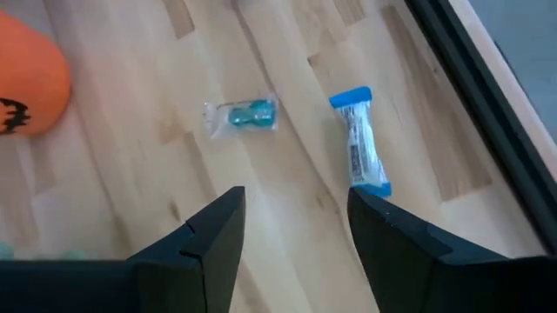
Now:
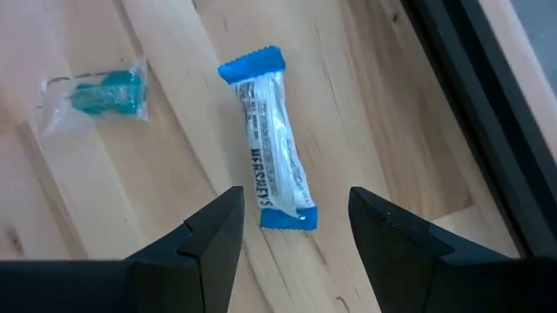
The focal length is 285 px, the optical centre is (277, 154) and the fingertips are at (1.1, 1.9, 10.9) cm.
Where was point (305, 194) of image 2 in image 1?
[384, 173]
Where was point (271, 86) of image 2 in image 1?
[364, 109]
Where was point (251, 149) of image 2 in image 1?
[352, 146]
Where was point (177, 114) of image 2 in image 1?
[295, 126]
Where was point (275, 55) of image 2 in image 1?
[367, 91]
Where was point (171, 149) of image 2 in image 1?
[290, 149]
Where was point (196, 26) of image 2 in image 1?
[310, 74]
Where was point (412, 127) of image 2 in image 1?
[449, 135]
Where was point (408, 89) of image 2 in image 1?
[446, 113]
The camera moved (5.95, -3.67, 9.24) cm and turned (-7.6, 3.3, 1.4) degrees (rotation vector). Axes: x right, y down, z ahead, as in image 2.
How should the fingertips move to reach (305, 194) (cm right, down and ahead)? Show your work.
In image 1: (384, 173)
Lens distortion: small
With the camera's turn undone = (384, 173) rotated by (7.6, -3.3, -1.4) degrees = (366, 133)
Disparity in x = 366 - 305 = 61 px
Pixels from centre = 366 - 277 = 89 px
Depth = (focal length · move right - pixels from centre · move ahead) / disparity = (285 · 5.95 - 89 · 9.24) / 61 = (1695.75 - 822.36) / 61 = 873.39 / 61 = 14.3 cm
Right of the camera = (x - centre x) · depth / focal length = (305 - 277) · 14.3 / 285 = 1.4 cm
Down from the camera = (y - centre y) · depth / focal length = (194 - 154) · 14.3 / 285 = 2.0 cm
From the fingertips = (right, down, depth) - fingertips = (1.4, 2.0, 14.3) - (1.1, 1.9, 10.9) = (0.3, 0.1, 3.4) cm
Between the fingers? no
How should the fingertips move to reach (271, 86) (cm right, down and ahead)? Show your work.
In image 1: (364, 109)
Lens distortion: small
With the camera's turn undone = (364, 109) rotated by (7.6, -3.3, -1.4) degrees = (347, 68)
Disparity in x = 347 - 271 = 76 px
Pixels from centre = 347 - 277 = 70 px
Depth = (focal length · move right - pixels from centre · move ahead) / disparity = (285 · 5.95 - 70 · 9.24) / 76 = (1695.75 - 646.8) / 76 = 1048.95 / 76 = 13.8 cm
Right of the camera = (x - centre x) · depth / focal length = (271 - 277) · 13.8 / 285 = -0.3 cm
Down from the camera = (y - centre y) · depth / focal length = (86 - 154) · 13.8 / 285 = -3.3 cm
From the fingertips = (right, down, depth) - fingertips = (-0.3, -3.3, 13.8) - (1.1, 1.9, 10.9) = (-1.4, -5.2, 2.9) cm
Between the fingers? no
